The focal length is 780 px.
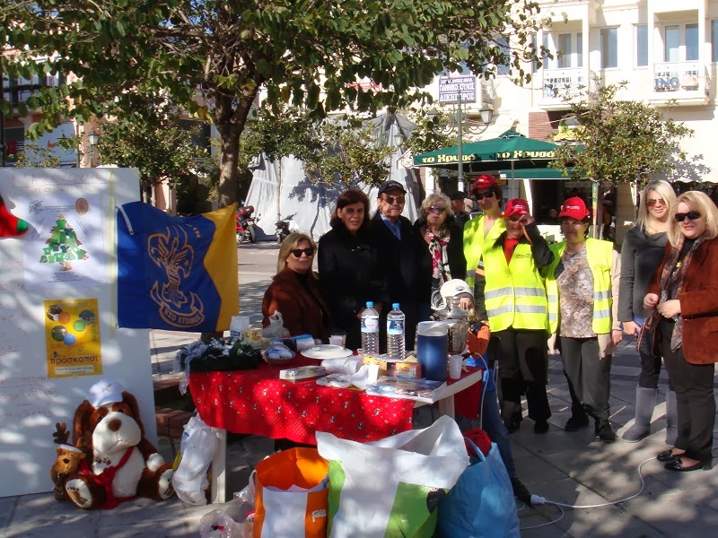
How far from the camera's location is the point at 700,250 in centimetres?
488

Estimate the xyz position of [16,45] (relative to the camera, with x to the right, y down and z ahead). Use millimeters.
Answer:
(-2358, -1542, 5340)

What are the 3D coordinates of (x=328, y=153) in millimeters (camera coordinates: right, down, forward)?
(-1114, -4272, 28719)

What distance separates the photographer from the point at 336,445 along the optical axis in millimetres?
3453

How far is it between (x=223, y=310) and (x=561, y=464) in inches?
99.8

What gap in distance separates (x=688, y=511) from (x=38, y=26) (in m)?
5.34

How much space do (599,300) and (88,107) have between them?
407cm

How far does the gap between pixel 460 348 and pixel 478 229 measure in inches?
79.1

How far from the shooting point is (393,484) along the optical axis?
334 cm

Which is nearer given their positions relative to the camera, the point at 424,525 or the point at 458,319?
the point at 424,525

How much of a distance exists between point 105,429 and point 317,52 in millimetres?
2912

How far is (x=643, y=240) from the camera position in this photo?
5.44m

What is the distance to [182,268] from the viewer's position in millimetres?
5188

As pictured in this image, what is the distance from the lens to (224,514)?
389 cm

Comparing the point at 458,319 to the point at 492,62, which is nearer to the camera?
the point at 458,319

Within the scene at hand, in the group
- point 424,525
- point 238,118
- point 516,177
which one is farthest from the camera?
point 516,177

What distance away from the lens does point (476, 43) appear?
720 centimetres

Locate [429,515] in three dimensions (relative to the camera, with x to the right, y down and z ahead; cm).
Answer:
(30, 105, 329)

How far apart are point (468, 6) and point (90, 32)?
3081 millimetres

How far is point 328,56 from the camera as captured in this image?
565 cm

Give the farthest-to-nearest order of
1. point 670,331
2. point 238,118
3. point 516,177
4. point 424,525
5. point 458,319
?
point 516,177 > point 238,118 > point 670,331 > point 458,319 > point 424,525

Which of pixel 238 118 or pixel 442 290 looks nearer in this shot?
pixel 442 290

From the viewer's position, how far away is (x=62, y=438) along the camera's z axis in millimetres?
4703
